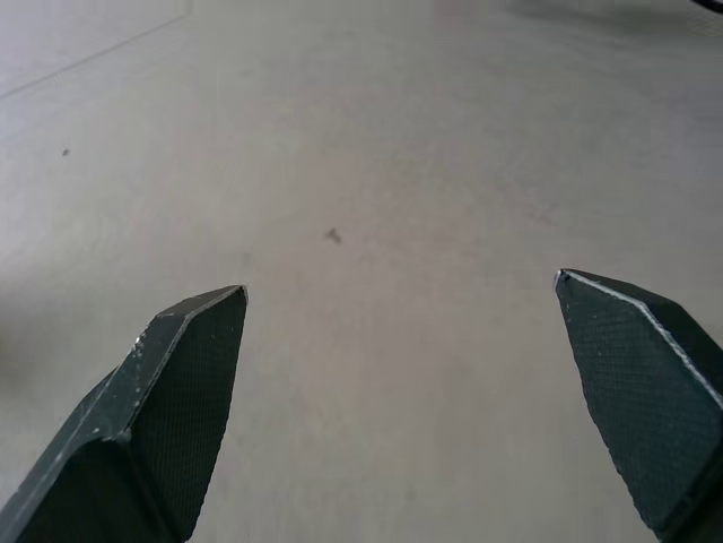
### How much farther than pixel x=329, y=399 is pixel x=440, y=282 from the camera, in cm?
Around 3.6 cm, I think.

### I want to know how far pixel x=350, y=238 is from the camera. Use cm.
It's 20.3 cm away.

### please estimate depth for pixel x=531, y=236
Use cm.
It's about 20.7 cm away.

